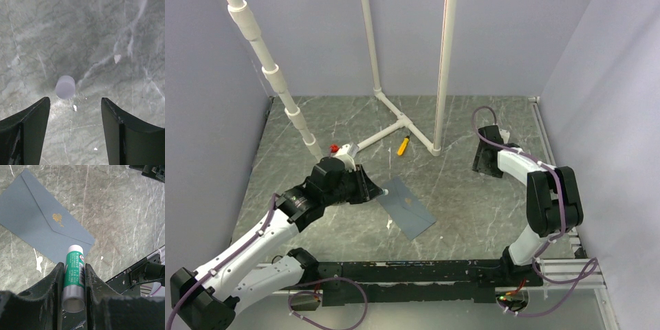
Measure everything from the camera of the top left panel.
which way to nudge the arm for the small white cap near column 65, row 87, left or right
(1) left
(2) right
(1)
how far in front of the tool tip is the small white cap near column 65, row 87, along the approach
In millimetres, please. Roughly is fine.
10 mm
